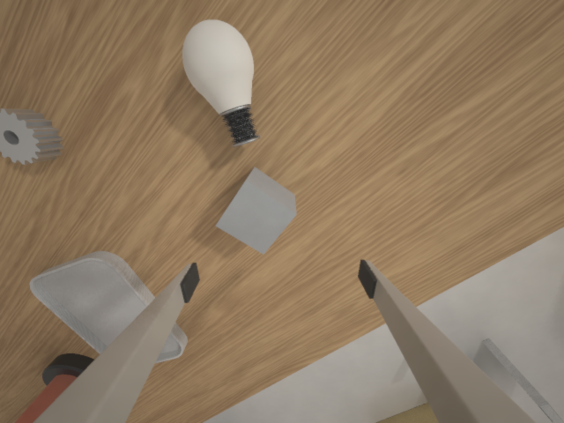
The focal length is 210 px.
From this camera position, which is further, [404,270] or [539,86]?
[404,270]

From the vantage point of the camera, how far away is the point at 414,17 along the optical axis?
159 mm

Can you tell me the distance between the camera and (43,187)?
222 mm

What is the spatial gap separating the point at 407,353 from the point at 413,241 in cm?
18.2

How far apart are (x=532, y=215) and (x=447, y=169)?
11.4 centimetres

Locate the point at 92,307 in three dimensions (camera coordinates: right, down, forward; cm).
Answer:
(-25.8, 13.0, 28.7)

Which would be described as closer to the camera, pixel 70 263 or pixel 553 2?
pixel 553 2

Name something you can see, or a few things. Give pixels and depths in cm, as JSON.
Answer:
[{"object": "bulb", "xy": [222, 74], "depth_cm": 13.7}, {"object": "gear", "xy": [30, 135], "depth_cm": 18.0}, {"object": "cube", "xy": [259, 211], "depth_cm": 17.3}, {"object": "tray", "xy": [100, 300], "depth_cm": 28.2}]

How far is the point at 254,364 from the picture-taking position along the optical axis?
0.335 meters

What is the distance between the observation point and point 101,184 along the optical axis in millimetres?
219

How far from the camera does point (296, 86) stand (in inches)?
7.06

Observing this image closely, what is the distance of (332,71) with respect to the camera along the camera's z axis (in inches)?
6.87

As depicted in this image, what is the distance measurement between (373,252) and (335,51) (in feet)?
0.660

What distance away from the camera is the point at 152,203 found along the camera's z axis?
22.6 cm

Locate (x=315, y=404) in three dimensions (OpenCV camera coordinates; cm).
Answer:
(29.2, 166.4, 181.9)

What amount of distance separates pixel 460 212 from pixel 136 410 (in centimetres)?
62.3

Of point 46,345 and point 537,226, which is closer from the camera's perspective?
point 537,226

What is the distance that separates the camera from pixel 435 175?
0.207 m
